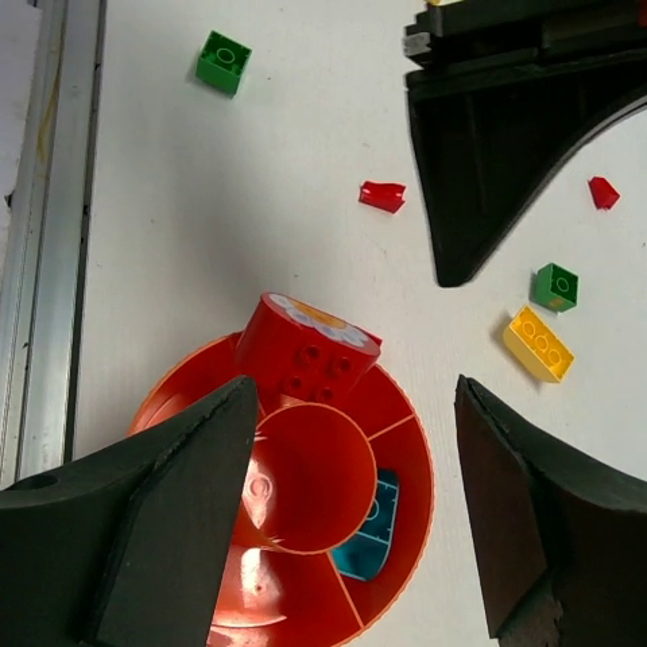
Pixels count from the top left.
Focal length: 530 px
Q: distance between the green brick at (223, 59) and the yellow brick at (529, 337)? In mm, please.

318 mm

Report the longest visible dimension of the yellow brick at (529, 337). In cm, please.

6.2 cm

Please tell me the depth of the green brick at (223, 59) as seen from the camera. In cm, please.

38.8 cm

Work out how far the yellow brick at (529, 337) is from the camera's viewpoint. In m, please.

0.431 m

